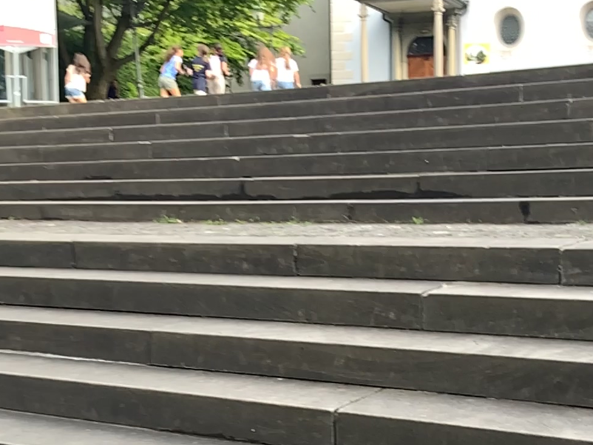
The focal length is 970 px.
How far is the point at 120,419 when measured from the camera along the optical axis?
11.1 ft

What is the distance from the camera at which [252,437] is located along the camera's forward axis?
3113mm

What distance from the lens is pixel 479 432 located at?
2794 millimetres

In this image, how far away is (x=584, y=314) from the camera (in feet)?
10.5

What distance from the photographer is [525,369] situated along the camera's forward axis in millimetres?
3020

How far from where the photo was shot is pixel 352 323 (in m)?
3.62

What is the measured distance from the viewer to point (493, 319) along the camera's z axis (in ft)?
11.0

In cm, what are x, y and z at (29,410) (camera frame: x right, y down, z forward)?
(-98, 69, 362)

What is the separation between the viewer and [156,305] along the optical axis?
419 centimetres

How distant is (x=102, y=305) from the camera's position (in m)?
4.32
